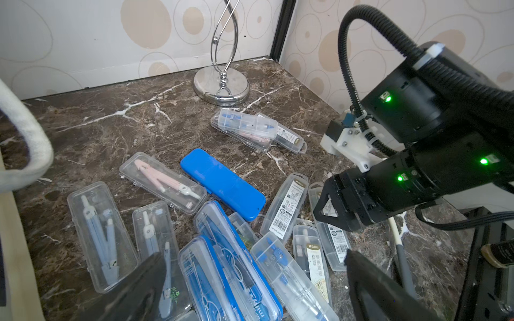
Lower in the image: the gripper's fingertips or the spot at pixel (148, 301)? In the image, the spot at pixel (148, 301) appears lower than the gripper's fingertips.
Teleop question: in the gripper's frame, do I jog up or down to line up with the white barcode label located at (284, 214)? For pointing at the white barcode label located at (284, 214), the required vertical shift in the tool frame is down.
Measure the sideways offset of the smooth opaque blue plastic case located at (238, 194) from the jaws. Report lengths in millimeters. The horizontal offset in the image from the tool tip to the smooth opaque blue plastic case located at (238, 194) is 27 mm to the left.
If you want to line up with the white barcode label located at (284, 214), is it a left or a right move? The lateral correction needed for the white barcode label located at (284, 214) is to the right.
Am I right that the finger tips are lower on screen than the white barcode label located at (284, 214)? Yes.
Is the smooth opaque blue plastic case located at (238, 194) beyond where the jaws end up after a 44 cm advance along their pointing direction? no
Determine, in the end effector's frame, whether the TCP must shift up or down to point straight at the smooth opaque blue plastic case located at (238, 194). In the gripper's own frame, pointing straight at the smooth opaque blue plastic case located at (238, 194) requires the gripper to move down.
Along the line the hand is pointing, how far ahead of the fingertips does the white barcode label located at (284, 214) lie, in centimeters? The gripper's remaining advance to be level with the white barcode label located at (284, 214) is 16.0 cm.
